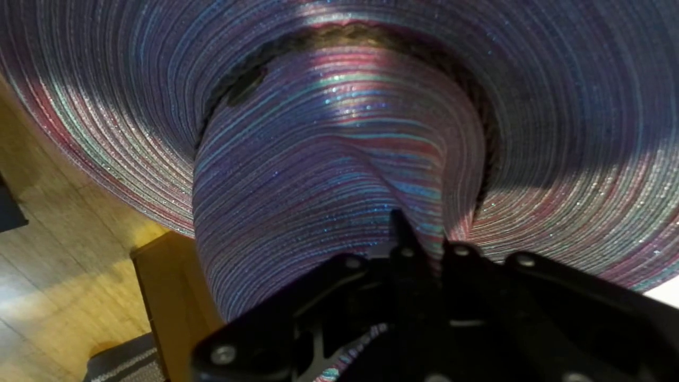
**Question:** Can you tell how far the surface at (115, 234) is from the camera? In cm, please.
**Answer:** 144.2cm

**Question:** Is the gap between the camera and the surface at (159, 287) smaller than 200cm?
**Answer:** yes

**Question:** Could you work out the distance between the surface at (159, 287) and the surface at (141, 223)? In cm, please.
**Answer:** 34.2cm

